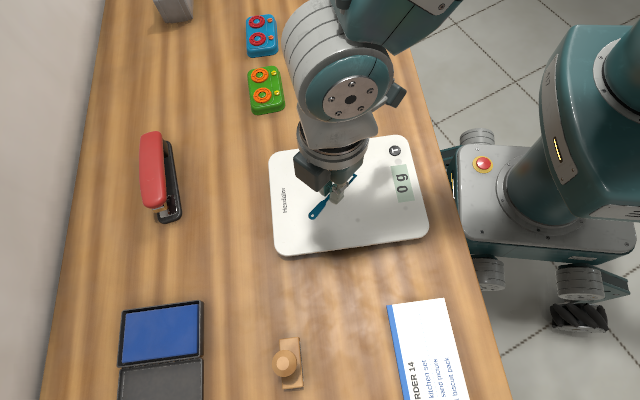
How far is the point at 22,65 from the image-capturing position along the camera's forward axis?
0.533 meters

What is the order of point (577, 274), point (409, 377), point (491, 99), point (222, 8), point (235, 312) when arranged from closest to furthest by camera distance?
point (409, 377)
point (235, 312)
point (222, 8)
point (577, 274)
point (491, 99)

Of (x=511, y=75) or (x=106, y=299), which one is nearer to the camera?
(x=106, y=299)

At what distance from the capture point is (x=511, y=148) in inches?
35.28

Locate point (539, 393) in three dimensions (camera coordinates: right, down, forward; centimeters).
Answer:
(65.2, 57.5, 108.2)

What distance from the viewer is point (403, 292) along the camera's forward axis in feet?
1.612

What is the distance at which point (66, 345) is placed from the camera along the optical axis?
19.63 inches

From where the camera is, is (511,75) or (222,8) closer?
(222,8)

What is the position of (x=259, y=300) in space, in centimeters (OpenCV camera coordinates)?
(-8.3, 13.9, 50.2)

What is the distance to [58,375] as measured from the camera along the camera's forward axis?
484 mm

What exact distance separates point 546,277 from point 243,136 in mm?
1125

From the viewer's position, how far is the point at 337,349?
1.542ft

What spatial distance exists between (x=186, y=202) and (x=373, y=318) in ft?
1.085

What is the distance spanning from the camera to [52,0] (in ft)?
2.024

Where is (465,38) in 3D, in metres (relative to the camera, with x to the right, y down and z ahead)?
(0.654, -0.726, 1.636)

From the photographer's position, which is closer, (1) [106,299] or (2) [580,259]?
(1) [106,299]

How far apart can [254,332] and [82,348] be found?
237mm

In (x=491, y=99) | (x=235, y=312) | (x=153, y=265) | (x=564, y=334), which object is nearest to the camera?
(x=235, y=312)

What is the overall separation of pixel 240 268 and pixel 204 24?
0.502m

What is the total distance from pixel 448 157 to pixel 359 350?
712 mm

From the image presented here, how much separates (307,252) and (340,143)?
23.3cm

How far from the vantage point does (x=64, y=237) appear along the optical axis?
1.861ft

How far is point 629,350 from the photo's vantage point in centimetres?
110.8
